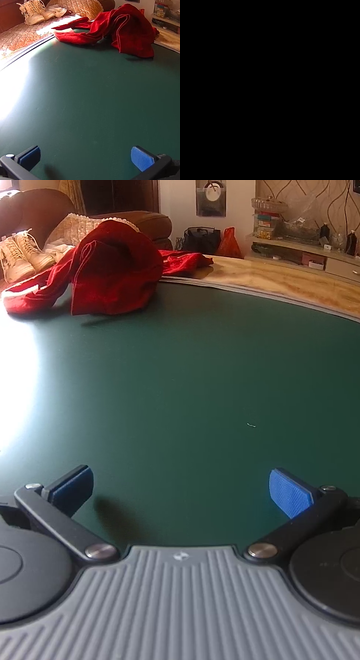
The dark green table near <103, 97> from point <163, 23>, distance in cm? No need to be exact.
189 cm.
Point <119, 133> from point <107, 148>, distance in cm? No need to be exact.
3 cm.
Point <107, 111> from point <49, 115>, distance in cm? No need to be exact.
8 cm.
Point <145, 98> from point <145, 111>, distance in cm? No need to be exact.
3 cm.
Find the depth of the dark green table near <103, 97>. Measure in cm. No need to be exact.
22 cm.
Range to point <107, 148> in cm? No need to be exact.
16 cm.
